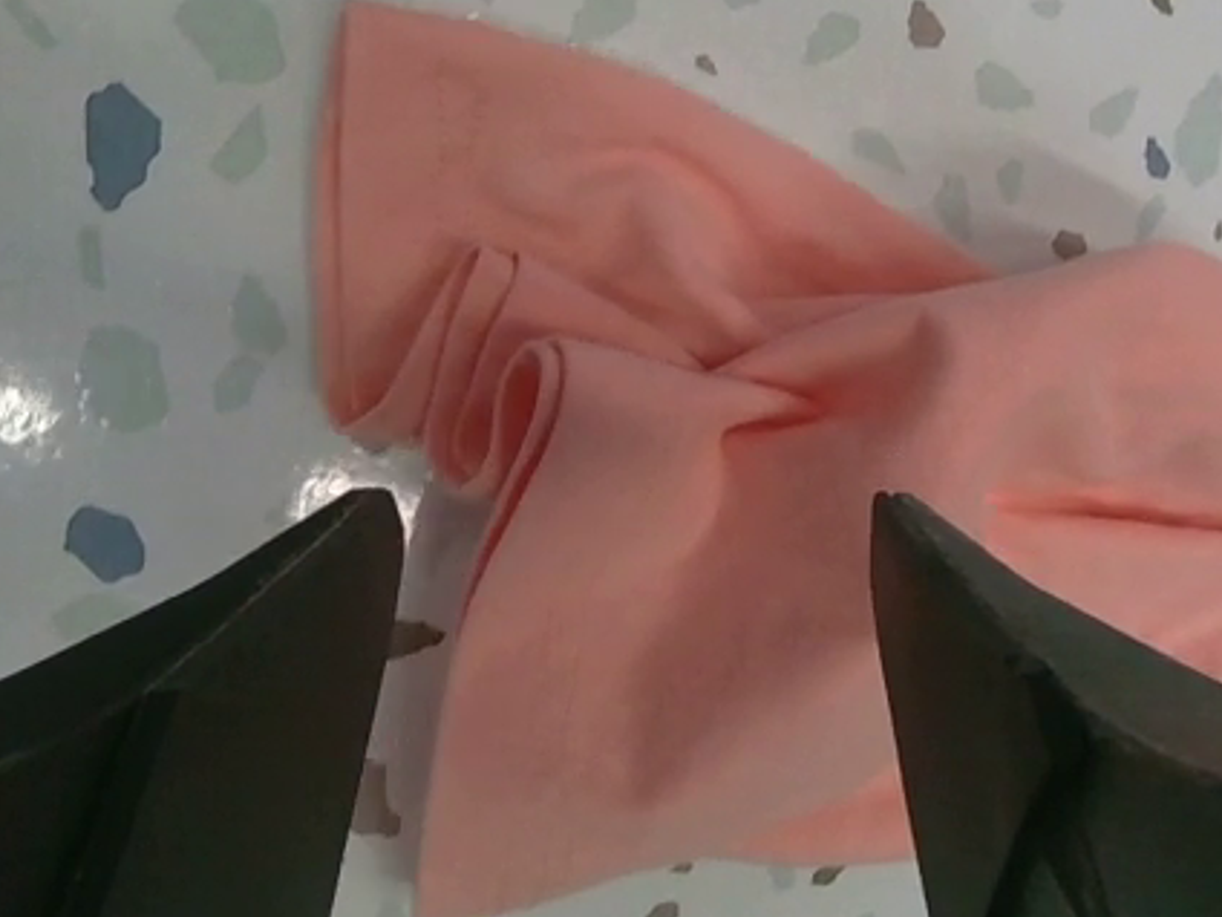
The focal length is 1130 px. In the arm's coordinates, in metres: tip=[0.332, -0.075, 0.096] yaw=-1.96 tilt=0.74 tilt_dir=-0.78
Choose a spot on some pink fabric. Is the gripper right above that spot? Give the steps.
Pink fabric: at (638, 321)
Where the gripper would land: (547, 425)
Offset right in the image ≈ 0.022 m
Offset up in the image ≈ 0.014 m
Image right, in the arm's axes = (cos(yaw), sin(yaw)) = (cos(-1.96), sin(-1.96)) = (-0.379, -0.925)
Image up, in the arm's axes = (-sin(yaw), cos(yaw)) = (0.925, -0.379)
Move = offset right × image right + offset up × image up = 0.022 × (-0.379, -0.925) + 0.014 × (0.925, -0.379) = (0.005, -0.026) m
Goal = tip + move = (0.332, -0.075) + (0.005, -0.026) = (0.337, -0.101) m
Length of the move = √(0.005² + (-0.026)²) = 0.026 m
Lined up (within 0.02 m)? 0.026 ≥ 0.02, so no
